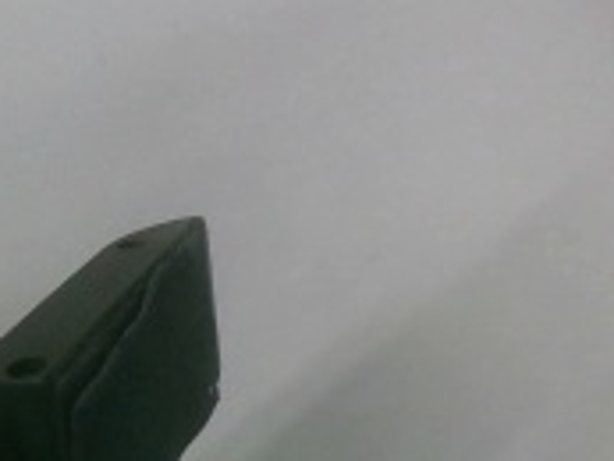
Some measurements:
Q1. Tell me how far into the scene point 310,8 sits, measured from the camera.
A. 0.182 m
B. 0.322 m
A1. A

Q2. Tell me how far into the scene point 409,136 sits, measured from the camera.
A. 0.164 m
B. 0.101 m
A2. A

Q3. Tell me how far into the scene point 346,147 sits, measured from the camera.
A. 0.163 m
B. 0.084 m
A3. A

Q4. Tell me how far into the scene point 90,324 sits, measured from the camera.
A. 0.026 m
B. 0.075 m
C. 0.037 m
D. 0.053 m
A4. B

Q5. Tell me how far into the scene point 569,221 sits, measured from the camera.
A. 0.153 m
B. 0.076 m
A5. A

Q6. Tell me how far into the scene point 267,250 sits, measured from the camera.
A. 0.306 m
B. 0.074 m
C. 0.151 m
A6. C

